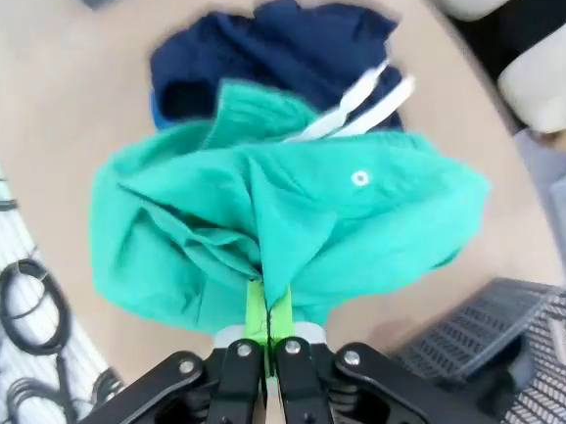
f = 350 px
Seen from the camera, the point at (445, 342) lies at a depth of 34.9 cm.
In camera coordinates, the navy cloth seen at (261, 54) has a depth of 27.3 cm.
The point at (476, 55) appears at a camera distance of 52.7 cm.
Of the point at (163, 48) and the point at (68, 278), the one nearer the lens is the point at (163, 48).
Relative to the camera, the point at (63, 120) sits at a depth of 38.1 cm.
From the point at (445, 342) to the navy cloth seen at (261, 54) it is 34.5 cm.
